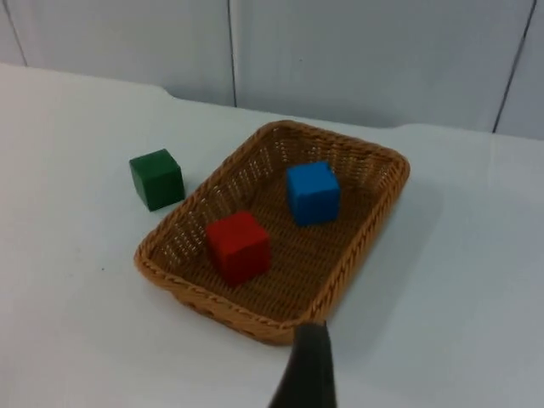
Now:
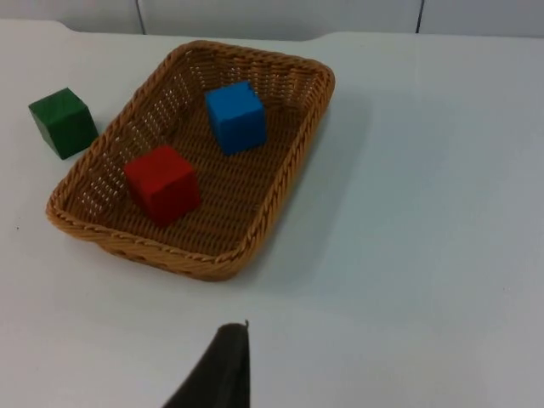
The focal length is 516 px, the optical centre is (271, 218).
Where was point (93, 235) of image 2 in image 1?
[171, 286]
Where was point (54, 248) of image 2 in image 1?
[132, 292]
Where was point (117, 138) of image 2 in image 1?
[203, 200]
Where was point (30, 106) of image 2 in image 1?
[130, 161]
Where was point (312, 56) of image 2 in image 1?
[388, 145]
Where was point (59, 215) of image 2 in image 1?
[144, 263]
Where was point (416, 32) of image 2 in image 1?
[493, 132]
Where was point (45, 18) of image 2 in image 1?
[151, 83]
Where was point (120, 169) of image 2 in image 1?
[201, 227]
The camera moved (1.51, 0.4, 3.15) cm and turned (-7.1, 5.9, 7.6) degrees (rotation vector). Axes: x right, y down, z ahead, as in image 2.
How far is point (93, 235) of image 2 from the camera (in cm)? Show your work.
Match in image 1: (171, 286)
Lens distortion: small
Corrected for the turn = (171, 286) rotated by (7.1, -5.9, -7.6) degrees = (122, 239)
Disparity in x = 122 - 93 = 29 px
Pixels from centre = 122 - 271 = -149 px
Depth = (focal length × move right - pixels from centre × move ahead) / disparity = (516 × 1.51 - (-149) × 3.15) / 29 = (779.16 - (-469.35)) / 29 = 1248.51 / 29 = 43.1 cm
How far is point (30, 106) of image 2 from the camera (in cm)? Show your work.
Match in image 1: (130, 161)
Lens distortion: small
Corrected for the turn = (130, 161) rotated by (7.1, -5.9, -7.6) degrees = (56, 116)
Disparity in x = 56 - 30 = 26 px
Pixels from centre = 56 - 271 = -215 px
Depth = (focal length × move right - pixels from centre × move ahead) / disparity = (516 × 1.51 - (-215) × 3.15) / 26 = (779.16 - (-677.25)) / 26 = 1456.41 / 26 = 56.0 cm
